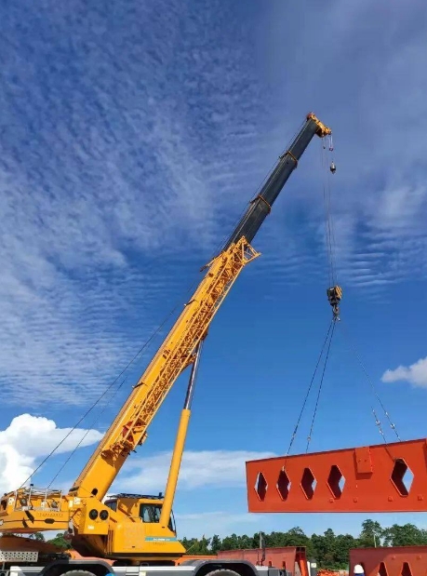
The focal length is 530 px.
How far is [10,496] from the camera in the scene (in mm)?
13750

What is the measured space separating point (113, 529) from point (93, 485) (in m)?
1.56

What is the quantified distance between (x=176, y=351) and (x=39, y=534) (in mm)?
6493

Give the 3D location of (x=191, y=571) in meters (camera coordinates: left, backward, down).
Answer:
(0.53, -12.81, 6.80)

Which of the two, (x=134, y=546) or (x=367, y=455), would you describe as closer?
(x=367, y=455)

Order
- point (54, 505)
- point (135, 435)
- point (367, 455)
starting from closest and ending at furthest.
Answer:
point (367, 455) < point (54, 505) < point (135, 435)

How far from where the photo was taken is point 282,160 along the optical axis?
22141 millimetres

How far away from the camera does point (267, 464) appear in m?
13.7

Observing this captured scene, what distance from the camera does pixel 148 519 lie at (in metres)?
14.9

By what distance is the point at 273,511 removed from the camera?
43.0 feet

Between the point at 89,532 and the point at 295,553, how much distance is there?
552 cm

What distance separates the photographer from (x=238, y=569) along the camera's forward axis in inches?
516

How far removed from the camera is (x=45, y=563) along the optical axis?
1298 centimetres

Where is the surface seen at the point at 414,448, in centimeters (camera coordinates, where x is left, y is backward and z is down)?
(-394, -1048, 315)

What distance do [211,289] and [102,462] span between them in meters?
6.77

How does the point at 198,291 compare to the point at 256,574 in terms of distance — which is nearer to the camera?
the point at 256,574

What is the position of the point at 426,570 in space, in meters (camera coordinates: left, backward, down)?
(-4.48, -11.24, 5.94)

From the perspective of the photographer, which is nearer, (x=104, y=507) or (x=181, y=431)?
(x=104, y=507)

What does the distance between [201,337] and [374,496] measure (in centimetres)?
855

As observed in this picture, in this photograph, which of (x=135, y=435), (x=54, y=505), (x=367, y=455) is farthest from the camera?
(x=135, y=435)

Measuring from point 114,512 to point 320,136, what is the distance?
18020 mm

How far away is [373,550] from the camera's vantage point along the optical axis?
1259cm

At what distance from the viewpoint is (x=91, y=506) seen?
1386 cm
